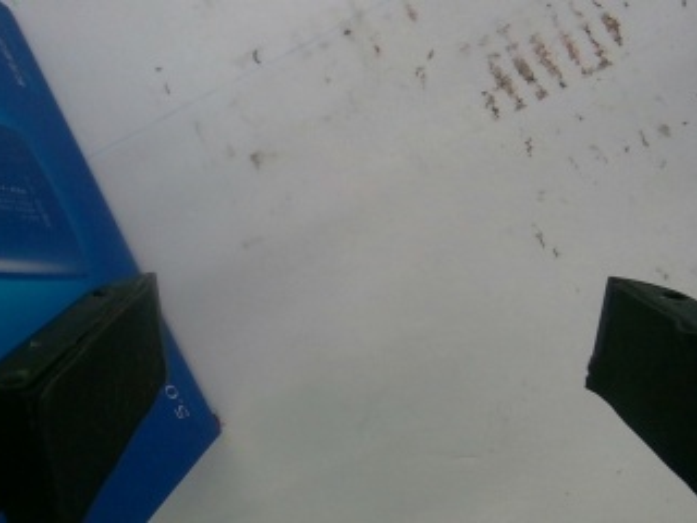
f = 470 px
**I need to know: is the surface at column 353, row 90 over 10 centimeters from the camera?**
Yes.

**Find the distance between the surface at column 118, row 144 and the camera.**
About 23.8 centimeters.

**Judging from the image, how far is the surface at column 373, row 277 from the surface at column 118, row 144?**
About 14.7 centimeters.

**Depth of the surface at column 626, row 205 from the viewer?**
About 23.2 centimeters.

